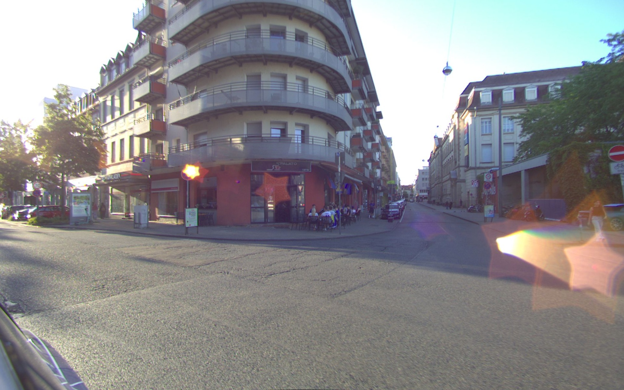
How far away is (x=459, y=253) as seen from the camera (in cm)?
991

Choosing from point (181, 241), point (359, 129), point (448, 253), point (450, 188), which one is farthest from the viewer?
point (450, 188)

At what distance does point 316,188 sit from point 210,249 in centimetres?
1084

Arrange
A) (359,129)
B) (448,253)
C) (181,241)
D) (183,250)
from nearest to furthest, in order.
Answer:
(448,253) → (183,250) → (181,241) → (359,129)

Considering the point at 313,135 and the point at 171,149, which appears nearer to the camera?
the point at 313,135

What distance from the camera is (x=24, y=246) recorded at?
40.8 ft

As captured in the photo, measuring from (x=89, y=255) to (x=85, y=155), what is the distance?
21555 mm

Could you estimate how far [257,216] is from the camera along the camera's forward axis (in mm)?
19354

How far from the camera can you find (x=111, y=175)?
33.0 meters

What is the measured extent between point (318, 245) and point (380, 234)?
220 inches

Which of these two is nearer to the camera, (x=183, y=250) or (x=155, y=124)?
(x=183, y=250)

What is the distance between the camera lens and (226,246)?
12230 mm

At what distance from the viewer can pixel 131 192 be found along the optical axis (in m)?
29.6

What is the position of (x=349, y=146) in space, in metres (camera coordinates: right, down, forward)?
(4.21, -4.59, 31.95)

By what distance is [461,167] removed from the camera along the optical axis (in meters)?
62.9

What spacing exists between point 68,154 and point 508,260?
32.5 metres

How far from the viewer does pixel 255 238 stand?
14.6 m

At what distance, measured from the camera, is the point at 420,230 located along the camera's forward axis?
1876 centimetres

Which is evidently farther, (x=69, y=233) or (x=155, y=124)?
(x=155, y=124)

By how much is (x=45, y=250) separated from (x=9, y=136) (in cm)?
4571

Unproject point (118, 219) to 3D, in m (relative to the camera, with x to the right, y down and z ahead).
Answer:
(-18.40, 2.42, 31.56)

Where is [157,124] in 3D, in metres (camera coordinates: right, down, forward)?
(-11.21, -5.02, 24.29)

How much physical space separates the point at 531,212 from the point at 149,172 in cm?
2833
